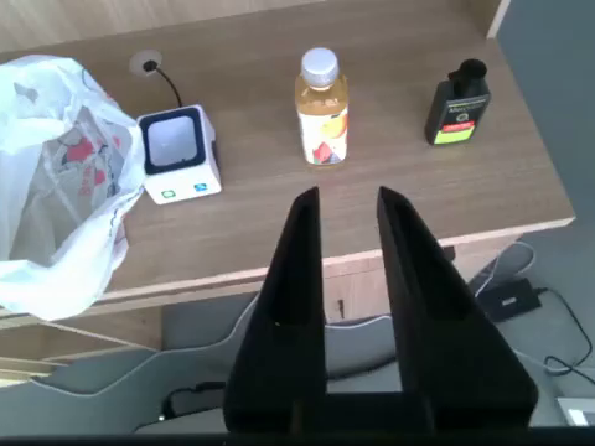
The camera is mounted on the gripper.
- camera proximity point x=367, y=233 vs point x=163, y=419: Point x=367, y=233
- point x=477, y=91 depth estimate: 46.1 centimeters
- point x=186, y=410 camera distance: 103.5 centimeters
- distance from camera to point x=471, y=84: 45.5 centimeters
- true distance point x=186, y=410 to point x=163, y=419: 6.1 centimeters
